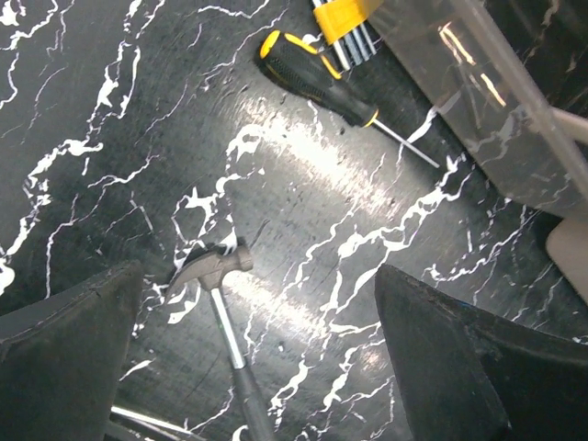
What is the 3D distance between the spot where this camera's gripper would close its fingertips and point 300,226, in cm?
13.5

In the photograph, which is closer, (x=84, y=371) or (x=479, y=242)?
(x=84, y=371)

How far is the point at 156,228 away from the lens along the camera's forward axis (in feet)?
0.85

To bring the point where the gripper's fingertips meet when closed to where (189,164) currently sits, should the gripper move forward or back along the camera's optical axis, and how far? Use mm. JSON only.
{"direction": "forward", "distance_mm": 107}

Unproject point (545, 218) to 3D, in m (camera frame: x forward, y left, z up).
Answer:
(0.329, -0.198, 0.002)

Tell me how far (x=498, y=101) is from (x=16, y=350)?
0.23 metres

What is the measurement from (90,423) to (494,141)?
25.1 centimetres

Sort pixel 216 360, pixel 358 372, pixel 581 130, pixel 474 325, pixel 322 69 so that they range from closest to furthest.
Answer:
pixel 474 325
pixel 581 130
pixel 322 69
pixel 216 360
pixel 358 372

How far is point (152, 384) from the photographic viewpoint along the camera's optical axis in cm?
27.8

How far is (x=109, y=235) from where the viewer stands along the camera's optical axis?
0.25m

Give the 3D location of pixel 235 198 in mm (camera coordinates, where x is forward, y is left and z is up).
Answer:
(267, 40, 15)

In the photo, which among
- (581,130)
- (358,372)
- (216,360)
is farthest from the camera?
(358,372)

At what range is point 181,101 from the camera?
0.810 ft

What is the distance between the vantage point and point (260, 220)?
0.897ft

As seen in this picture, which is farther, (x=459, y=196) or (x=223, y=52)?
(x=459, y=196)

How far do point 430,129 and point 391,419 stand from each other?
0.23 metres

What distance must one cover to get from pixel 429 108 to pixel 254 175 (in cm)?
13.3

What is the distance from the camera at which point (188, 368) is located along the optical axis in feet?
0.93

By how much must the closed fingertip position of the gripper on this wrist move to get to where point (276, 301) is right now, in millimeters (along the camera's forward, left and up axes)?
(139, -1, -40)

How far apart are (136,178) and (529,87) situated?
0.22 metres

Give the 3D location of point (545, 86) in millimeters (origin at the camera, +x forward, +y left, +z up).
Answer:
(305, -184, 98)

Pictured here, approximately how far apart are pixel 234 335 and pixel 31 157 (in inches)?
6.92

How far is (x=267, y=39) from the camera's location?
0.23m

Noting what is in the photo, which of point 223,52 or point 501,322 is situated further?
point 223,52

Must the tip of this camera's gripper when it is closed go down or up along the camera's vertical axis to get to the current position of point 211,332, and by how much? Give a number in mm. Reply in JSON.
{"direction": "down", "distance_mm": 61}

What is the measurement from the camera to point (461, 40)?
0.20m

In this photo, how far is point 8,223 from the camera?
0.772ft
